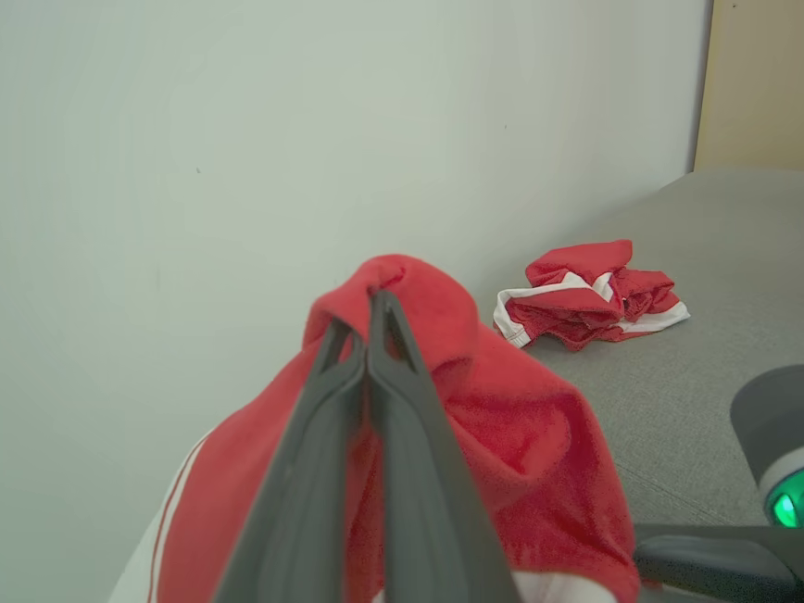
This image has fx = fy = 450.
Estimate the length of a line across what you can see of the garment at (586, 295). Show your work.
Actual size ~ 21.4 cm
Opposite edges: (494, 316), (667, 277)
Size in the image = sqrt((667 - 494)**2 + (316 - 277)**2) = 177 px
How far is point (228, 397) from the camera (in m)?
0.624
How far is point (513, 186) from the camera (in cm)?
88.7
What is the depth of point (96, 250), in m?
0.483
